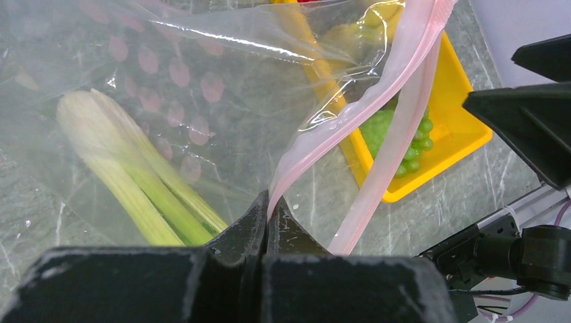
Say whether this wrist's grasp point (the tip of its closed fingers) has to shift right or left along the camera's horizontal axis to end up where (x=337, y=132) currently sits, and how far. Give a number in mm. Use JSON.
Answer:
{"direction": "right", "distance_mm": 28}

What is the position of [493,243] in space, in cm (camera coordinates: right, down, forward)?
(32.0, 12.2, 44.0)

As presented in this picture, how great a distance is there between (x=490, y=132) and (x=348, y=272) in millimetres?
529

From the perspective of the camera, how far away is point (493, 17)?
2.018ft

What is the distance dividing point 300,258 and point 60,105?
37.3 centimetres

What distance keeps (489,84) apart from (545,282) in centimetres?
38.2

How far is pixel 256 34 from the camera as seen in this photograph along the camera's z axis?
1.342ft

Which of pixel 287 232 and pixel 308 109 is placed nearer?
pixel 287 232

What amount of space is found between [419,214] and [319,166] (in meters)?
0.187

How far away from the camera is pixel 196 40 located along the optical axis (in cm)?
37.8

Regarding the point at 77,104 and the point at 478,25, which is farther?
the point at 478,25

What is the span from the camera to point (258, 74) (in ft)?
1.314

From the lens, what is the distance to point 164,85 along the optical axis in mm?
354

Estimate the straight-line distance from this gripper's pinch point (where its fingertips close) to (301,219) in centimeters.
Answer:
24.5

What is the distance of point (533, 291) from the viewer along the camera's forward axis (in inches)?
14.61

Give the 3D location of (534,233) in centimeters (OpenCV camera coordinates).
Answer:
(33.3, 9.4, 38.4)

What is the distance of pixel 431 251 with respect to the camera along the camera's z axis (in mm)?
450

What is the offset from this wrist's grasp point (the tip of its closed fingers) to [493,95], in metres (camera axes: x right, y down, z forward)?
(0.144, -0.062, 0.041)

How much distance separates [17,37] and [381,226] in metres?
0.499

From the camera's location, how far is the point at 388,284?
1.25 inches

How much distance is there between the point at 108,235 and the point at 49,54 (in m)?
0.210

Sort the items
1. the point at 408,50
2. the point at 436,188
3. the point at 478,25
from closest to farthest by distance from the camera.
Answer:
1. the point at 408,50
2. the point at 436,188
3. the point at 478,25

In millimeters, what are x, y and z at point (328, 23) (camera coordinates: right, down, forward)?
(65, -207, 428)

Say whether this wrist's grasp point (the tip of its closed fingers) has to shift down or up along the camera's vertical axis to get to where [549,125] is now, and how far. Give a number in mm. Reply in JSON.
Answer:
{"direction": "up", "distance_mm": 41}

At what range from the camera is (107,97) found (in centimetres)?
32.8

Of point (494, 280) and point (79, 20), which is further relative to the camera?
point (494, 280)

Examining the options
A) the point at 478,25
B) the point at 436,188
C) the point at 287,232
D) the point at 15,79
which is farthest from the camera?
the point at 478,25
